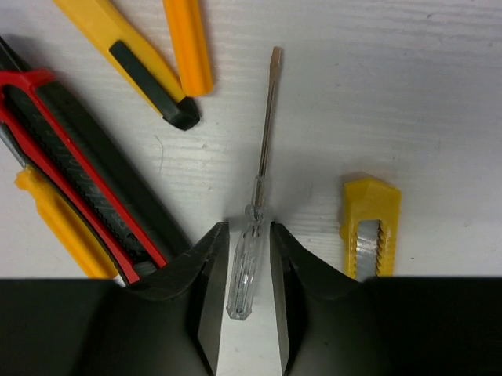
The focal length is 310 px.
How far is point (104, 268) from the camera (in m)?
0.16
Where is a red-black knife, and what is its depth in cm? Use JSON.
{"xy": [79, 164], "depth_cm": 12.8}
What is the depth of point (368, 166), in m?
0.12
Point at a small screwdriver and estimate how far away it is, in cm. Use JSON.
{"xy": [258, 189], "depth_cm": 13.6}
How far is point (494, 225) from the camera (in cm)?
13.2
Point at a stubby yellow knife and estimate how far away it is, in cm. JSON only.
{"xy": [372, 227], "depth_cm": 13.6}
